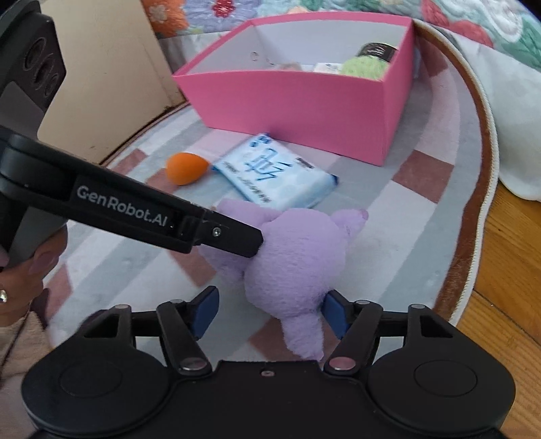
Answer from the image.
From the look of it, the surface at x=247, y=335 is 18.1 cm from the camera.
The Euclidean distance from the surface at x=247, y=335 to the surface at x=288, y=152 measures 18.3 cm.
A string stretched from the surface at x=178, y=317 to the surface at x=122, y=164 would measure 40.1 cm.
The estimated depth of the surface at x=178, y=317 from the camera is 8.1 cm.
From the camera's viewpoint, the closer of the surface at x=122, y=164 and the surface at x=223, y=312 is the surface at x=223, y=312.
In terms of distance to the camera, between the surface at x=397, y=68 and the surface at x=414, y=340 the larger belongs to the surface at x=397, y=68.
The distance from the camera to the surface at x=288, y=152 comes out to 25.6 cm.
